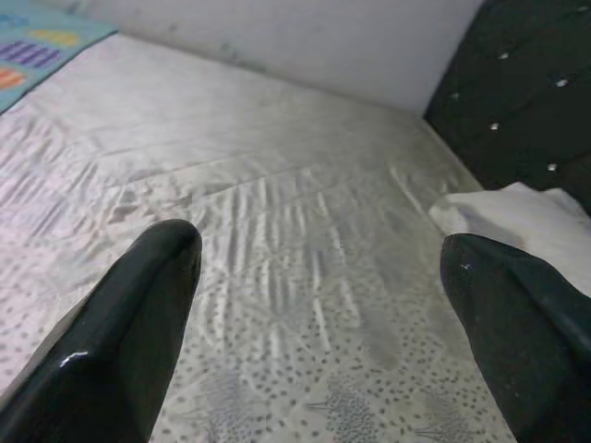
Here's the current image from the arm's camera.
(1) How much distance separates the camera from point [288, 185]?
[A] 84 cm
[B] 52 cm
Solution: [A] 84 cm
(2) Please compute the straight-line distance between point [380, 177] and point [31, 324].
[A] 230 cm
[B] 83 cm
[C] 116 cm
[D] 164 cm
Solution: [B] 83 cm
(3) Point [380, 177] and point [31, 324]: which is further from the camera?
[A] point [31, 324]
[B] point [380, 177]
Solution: [B] point [380, 177]
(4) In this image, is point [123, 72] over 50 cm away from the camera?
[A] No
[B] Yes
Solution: [B] Yes
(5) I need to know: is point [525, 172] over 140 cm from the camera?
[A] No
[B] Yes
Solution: [A] No
